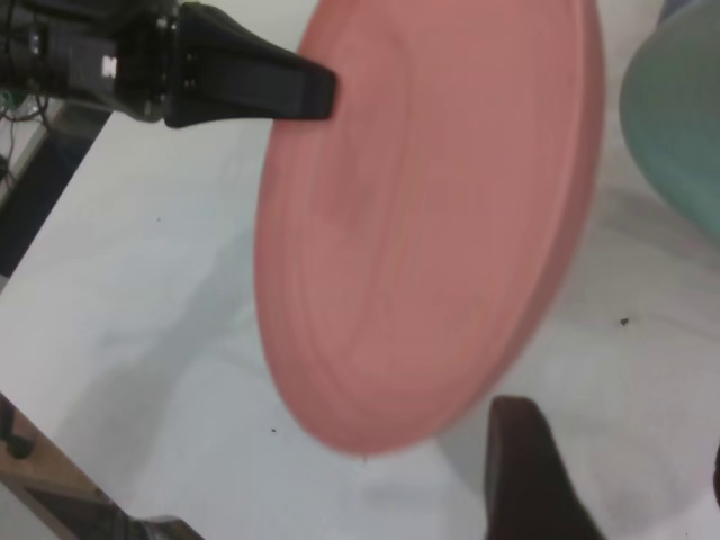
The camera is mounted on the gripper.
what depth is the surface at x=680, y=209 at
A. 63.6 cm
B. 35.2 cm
B.

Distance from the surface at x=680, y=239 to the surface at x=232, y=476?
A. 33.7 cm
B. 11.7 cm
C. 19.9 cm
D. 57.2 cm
A.

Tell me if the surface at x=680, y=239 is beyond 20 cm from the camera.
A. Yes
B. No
A.

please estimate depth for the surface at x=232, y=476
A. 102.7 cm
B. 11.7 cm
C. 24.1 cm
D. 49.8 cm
D.

